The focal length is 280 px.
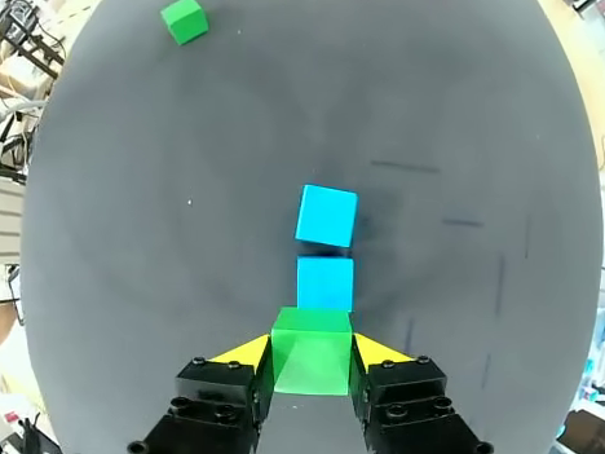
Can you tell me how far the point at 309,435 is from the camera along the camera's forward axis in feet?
0.54

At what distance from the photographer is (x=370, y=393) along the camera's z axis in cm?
6.7

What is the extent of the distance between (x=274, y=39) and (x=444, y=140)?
15.9cm

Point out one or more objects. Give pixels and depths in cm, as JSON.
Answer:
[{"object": "green cube", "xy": [310, 351], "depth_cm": 9.6}]

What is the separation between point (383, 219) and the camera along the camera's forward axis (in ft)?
0.58

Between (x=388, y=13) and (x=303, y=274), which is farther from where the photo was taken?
(x=388, y=13)

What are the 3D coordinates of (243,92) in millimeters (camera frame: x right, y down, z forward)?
(-45, -100, 183)

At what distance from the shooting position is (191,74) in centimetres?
18.3

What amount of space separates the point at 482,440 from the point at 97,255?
15.50 inches

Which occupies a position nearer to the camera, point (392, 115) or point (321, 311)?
point (321, 311)

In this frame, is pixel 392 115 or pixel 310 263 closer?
pixel 310 263

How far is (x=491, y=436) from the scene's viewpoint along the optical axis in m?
0.17

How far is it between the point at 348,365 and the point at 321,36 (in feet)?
0.76

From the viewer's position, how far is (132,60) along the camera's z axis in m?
0.18

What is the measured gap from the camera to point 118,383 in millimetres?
165

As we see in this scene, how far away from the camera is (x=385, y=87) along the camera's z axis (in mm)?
185

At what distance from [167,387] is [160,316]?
0.06 metres

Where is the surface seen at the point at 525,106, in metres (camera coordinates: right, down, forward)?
(0.223, -0.127, 0.188)
